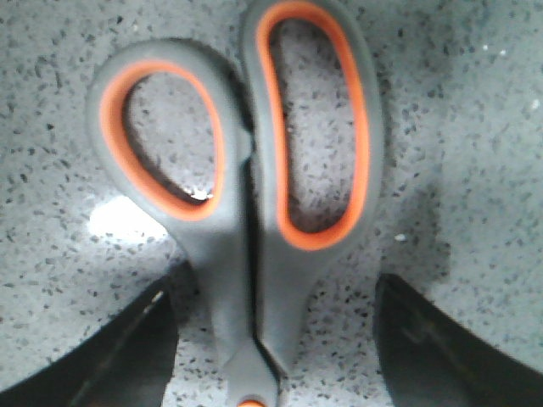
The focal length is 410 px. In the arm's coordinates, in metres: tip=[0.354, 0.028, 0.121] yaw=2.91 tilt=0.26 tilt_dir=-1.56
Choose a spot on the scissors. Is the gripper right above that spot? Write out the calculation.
Scissors: at (257, 298)
Where the gripper would land: (277, 306)
Gap right in the image: about -0.006 m
Gap up in the image: about 0.002 m
Image right, in the arm's axes = (cos(yaw), sin(yaw)) = (cos(2.91), sin(2.91)) = (-0.973, 0.230)
Image up, in the arm's axes = (-sin(yaw), cos(yaw)) = (-0.230, -0.973)
Move = gap right * image right + gap up * image up = -0.006 * (-0.973, 0.230) + 0.002 * (-0.230, -0.973) = (0.005, -0.003) m
Target = tip + move = (0.354, 0.028) + (0.005, -0.003) = (0.359, 0.025) m
Length of the move = sqrt(0.005^2 + (-0.003)^2) = 0.006 m
Lined up (within 0.02 m)? 0.006 < 0.02, so yes
